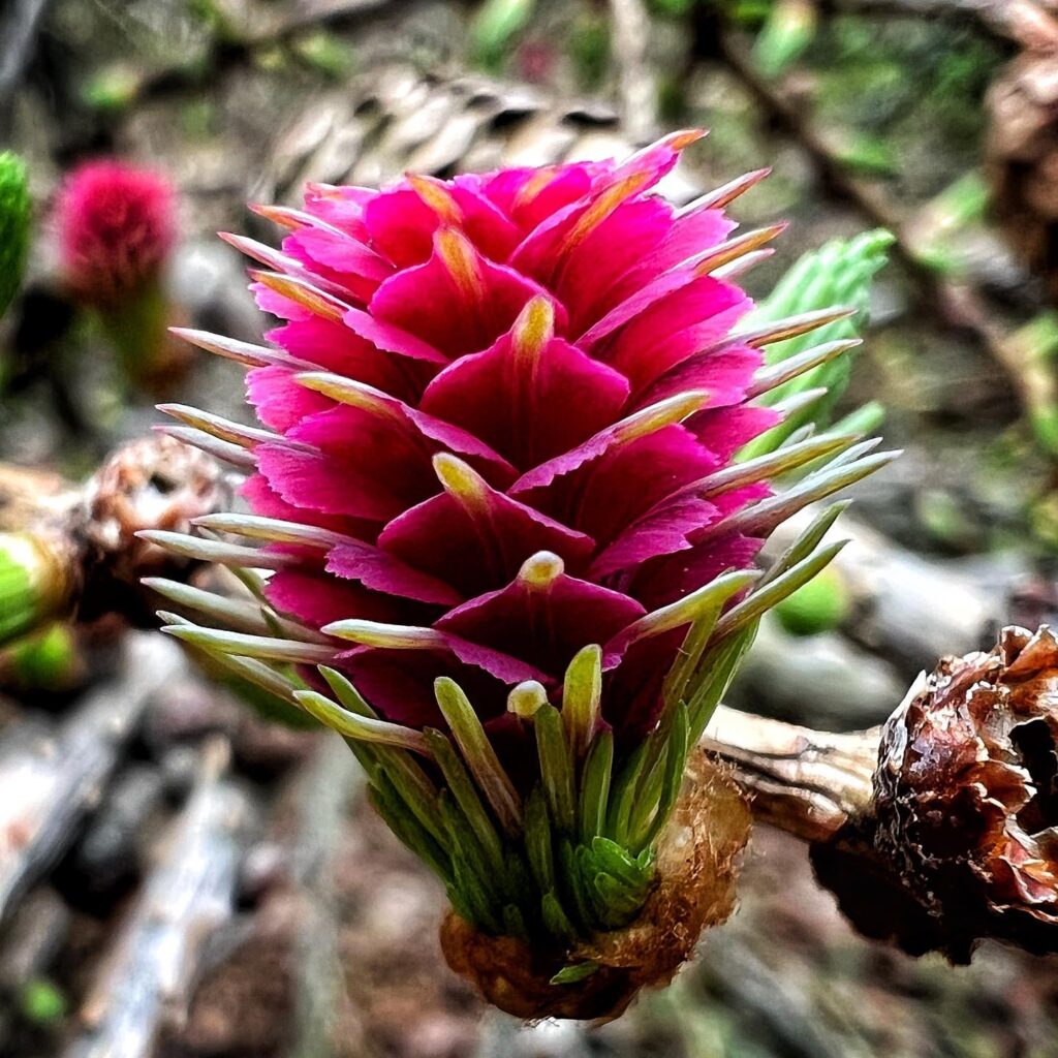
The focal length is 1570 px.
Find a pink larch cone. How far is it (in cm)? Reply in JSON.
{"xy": [510, 514], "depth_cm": 4.1}
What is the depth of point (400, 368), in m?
0.04
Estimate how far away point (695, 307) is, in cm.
4.3
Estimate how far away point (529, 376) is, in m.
0.04
